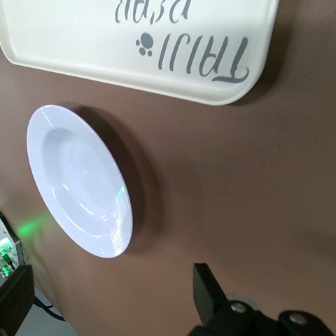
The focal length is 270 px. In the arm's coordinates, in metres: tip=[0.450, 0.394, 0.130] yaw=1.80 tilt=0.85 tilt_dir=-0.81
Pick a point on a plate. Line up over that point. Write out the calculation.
Plate: pixel (78, 178)
Where the gripper would land: (218, 184)
Offset right in the picture ≈ -0.206 m
Offset up in the picture ≈ -0.073 m (measured parallel to the ground, though from here the point appears above the landing spot)
Picture right, in the arm's axes = (cos(yaw), sin(yaw)) = (cos(1.80), sin(1.80)) = (-0.227, 0.974)
Picture up, in the arm's axes = (-sin(yaw), cos(yaw)) = (-0.974, -0.227)
Move = offset right * picture right + offset up * picture up = -0.206 * (-0.227, 0.974) + (-0.073) * (-0.974, -0.227) = (0.118, -0.184) m
Goal = tip + move = (0.450, 0.394) + (0.118, -0.184) = (0.568, 0.210) m
Distance to move = sqrt(0.118^2 + (-0.184)^2) = 0.219 m
Lined up before the move (within 0.02 m)? 0.219 >= 0.02, so no
